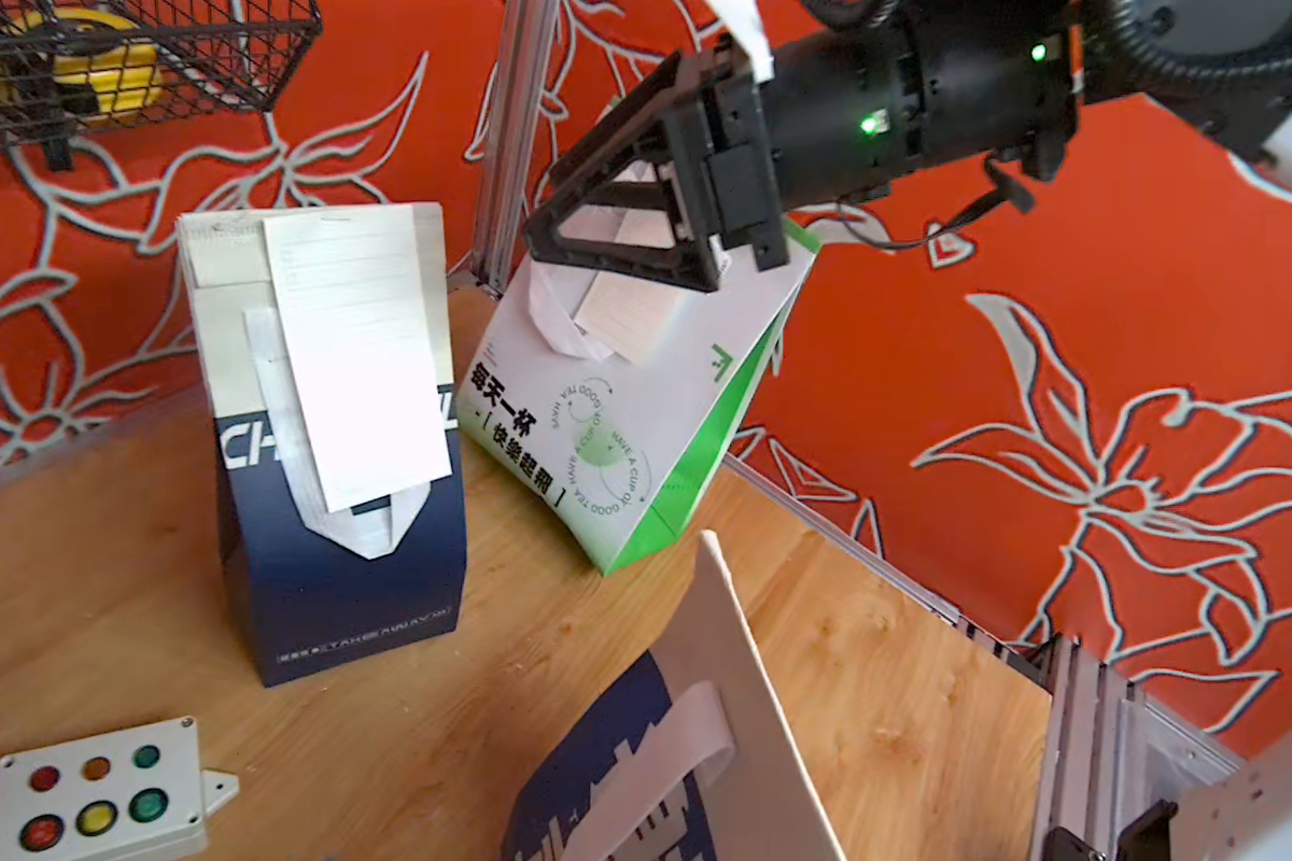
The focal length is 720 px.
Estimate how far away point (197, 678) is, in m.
0.438
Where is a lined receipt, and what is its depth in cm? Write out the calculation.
Location: (346, 269)
Edge pixels: (292, 365), (430, 342)
Apparent size = √((430 − 292)² + (365 − 342)²) = 140 px
Real size ≈ 6.9 cm
Distance from the camera = focal length × real size ÷ apparent size = 720 × 6.9 ÷ 140 = 35.5 cm
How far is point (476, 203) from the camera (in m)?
0.800
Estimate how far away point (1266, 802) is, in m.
0.353
